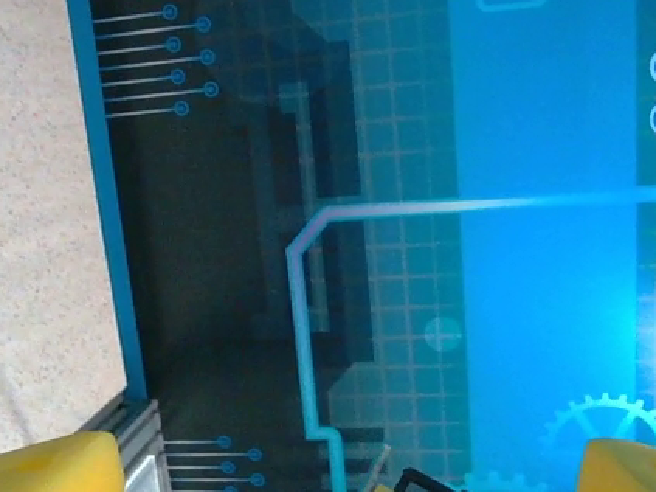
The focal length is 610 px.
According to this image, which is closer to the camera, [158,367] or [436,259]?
[436,259]

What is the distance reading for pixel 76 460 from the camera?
0.08 m

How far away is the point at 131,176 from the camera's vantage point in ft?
2.44

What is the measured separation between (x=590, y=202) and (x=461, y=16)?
9.75 inches

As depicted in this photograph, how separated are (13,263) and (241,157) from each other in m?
0.28

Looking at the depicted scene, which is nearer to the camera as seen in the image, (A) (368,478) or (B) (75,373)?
(B) (75,373)

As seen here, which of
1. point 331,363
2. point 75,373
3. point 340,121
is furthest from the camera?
point 331,363

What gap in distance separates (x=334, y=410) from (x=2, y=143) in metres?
0.48

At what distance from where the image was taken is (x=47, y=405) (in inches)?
22.89

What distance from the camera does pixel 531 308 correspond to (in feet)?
2.28

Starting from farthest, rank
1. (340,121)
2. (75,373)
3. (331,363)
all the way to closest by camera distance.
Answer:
1. (331,363)
2. (340,121)
3. (75,373)

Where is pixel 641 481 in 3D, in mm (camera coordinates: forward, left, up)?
(74, -39, -29)

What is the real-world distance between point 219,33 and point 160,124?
0.13 meters

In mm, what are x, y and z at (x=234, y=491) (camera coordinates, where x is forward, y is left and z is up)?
(809, 124, -327)

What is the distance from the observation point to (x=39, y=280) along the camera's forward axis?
0.58 metres

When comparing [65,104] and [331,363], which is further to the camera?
[331,363]

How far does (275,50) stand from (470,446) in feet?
1.73

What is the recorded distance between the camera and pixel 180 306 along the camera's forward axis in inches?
30.22

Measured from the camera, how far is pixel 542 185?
2.184ft

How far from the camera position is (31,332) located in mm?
564

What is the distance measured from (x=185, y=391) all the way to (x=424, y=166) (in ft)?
1.38

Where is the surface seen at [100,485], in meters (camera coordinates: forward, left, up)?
(0.087, 0.033, -0.034)

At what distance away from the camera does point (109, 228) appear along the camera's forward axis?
72.7 centimetres
